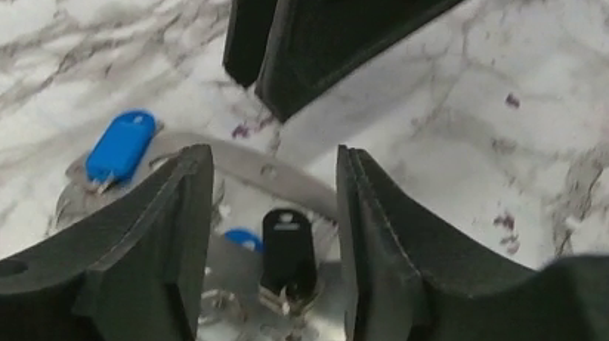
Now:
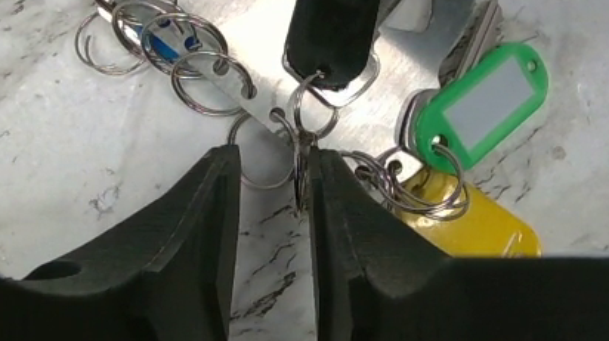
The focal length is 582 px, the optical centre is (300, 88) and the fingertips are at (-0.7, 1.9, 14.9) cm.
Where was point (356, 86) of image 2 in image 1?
[314, 297]
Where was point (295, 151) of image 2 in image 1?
out of view
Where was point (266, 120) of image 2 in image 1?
[259, 334]
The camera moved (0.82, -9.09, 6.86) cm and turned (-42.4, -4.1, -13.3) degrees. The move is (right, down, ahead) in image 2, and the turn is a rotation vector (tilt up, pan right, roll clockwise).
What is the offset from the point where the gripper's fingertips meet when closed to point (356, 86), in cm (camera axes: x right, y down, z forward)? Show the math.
Match in image 1: (314, 297)
Lens distortion: small
Without the rotation = (314, 297) rotated by (42.4, 4.1, 13.3) degrees = (361, -148)
Shift in y = -148 - 86 = -234 px
Pixels from centre = -148 - 88 = -236 px
Depth = (focal length * move down - pixels from centre * move ahead) / shift = (582 * (-9.09) - (-236) * 6.86) / (-234) = (-5290.38 - (-1618.96)) / (-234) = -3671.42 / (-234) = 15.7 cm
Right of the camera = (x - centre x) * depth / focal length = (356 - 300) * 15.7 / 582 = 1.5 cm
Down from the camera = (y - centre y) * depth / focal length = (86 - 88) * 15.7 / 582 = -0.1 cm
From the fingertips = (right, down, depth) - fingertips = (1.5, -0.1, 15.7) - (-0.7, 1.9, 14.9) = (2.2, -2.0, 0.8) cm
Is that point where the fingertips would close? no
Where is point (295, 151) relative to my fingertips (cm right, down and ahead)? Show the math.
Match in image 1: out of view, so can't triangulate
Estimated depth ~ 16.2 cm
Right of the camera = (x - centre x) * depth / focal length = (295 - 300) * 16.2 / 582 = -0.1 cm
Down from the camera = (y - centre y) * depth / focal length = (151 - 88) * 16.2 / 582 = 1.8 cm
From the fingertips = (right, down, depth) - fingertips = (-0.1, 1.8, 16.2) - (-0.7, 1.9, 14.9) = (0.6, -0.1, 1.3) cm
Is that point where the fingertips would close? maybe
